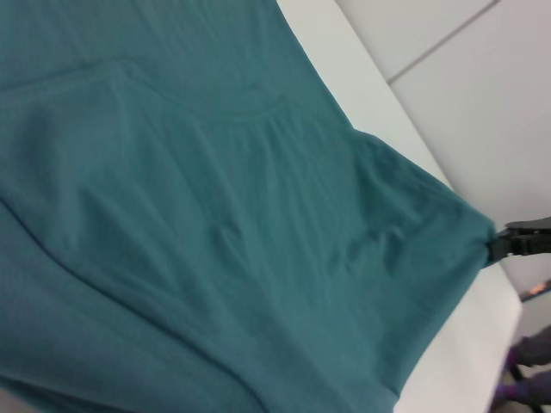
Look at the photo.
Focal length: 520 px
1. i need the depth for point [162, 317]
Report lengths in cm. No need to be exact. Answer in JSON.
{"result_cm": 26}
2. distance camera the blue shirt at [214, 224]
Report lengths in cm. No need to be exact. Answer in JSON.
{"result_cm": 33}
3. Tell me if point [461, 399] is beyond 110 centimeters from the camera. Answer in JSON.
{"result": false}
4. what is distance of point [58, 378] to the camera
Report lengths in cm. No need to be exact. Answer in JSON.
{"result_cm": 21}
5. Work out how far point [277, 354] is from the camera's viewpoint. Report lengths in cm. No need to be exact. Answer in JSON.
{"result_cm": 31}
